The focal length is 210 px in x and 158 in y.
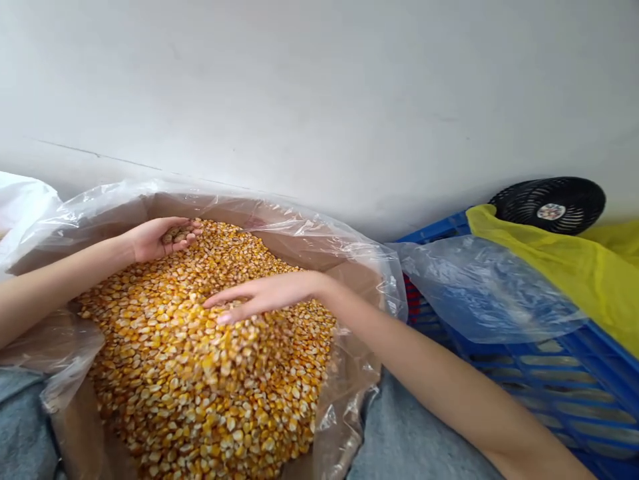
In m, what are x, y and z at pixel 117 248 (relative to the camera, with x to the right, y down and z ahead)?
(-0.216, 0.014, 0.174)

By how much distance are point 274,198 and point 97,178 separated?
324 mm

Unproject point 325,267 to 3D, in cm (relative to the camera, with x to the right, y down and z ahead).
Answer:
(0.8, 8.2, 49.8)

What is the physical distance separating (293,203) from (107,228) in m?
0.31

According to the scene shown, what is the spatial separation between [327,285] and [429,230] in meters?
0.39

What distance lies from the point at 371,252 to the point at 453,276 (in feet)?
0.45

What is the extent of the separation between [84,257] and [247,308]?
0.18m

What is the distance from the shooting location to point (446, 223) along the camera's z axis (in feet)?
1.71

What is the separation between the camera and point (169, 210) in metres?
0.28

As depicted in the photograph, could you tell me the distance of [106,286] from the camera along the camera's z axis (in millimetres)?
202

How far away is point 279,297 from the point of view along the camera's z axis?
211 millimetres

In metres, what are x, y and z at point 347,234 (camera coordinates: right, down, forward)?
(0.044, -0.013, 0.423)

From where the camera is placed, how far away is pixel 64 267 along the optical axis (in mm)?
129

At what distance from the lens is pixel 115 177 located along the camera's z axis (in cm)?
26.6

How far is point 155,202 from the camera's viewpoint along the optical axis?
0.812 ft

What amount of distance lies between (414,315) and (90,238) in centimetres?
59.1

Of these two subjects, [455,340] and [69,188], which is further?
[455,340]

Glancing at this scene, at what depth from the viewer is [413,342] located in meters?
0.22

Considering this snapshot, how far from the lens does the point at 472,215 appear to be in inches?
16.92

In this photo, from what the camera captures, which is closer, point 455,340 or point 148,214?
point 148,214
